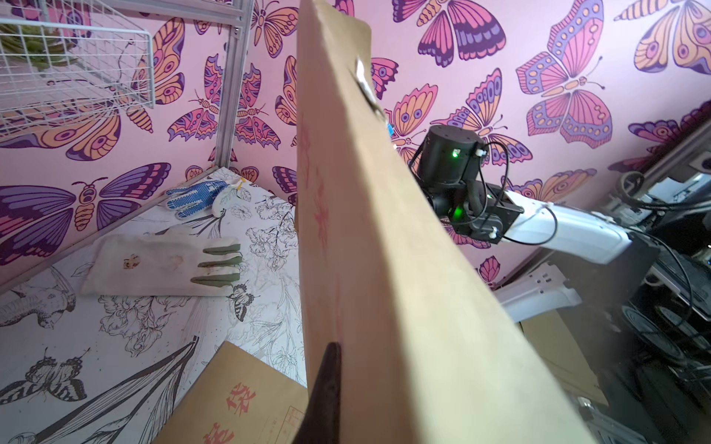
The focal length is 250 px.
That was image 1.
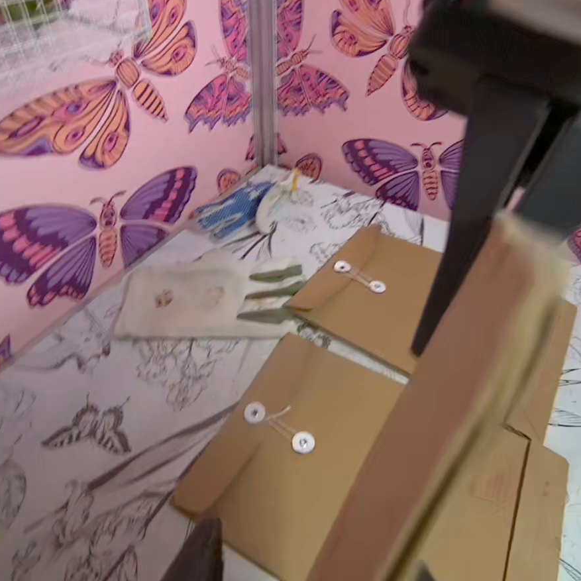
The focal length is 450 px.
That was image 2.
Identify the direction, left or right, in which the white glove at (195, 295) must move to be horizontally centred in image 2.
right

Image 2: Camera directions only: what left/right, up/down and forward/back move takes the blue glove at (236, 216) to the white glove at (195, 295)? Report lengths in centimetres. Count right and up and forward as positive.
(-3.9, -12.8, -14.0)

